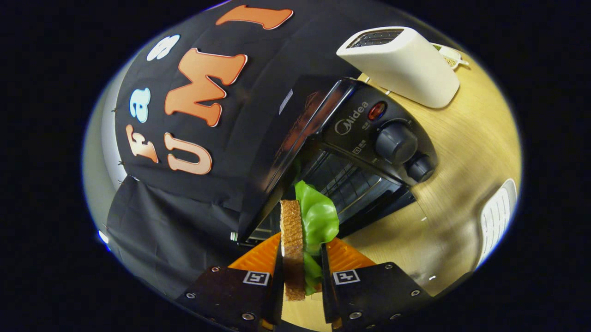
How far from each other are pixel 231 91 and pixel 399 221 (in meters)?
0.612

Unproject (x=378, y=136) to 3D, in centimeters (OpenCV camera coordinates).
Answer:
(6.0, -3.2, 10.3)

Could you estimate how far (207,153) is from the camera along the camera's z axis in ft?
2.064

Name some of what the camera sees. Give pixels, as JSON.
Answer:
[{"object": "wooden table", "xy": [461, 138]}, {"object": "small white dish", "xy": [450, 58]}, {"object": "wire rack", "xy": [341, 182]}]

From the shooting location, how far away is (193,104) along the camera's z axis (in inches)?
16.41

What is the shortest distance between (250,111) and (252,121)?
48 mm

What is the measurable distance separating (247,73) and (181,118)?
34.8 cm

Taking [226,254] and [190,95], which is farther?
[226,254]

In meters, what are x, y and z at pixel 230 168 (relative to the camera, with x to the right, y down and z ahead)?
(-0.363, -0.024, 0.729)

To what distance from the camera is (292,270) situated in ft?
0.293

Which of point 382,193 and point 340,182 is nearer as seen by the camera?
point 382,193

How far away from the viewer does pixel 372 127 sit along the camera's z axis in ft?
0.318

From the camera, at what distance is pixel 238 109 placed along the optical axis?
1.594 feet

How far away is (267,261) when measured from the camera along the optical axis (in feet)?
0.281

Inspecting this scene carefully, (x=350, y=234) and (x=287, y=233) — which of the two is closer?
(x=287, y=233)

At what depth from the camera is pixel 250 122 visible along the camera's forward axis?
1.764ft

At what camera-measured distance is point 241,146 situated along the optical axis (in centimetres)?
62.8

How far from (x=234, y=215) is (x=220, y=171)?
1.342 feet
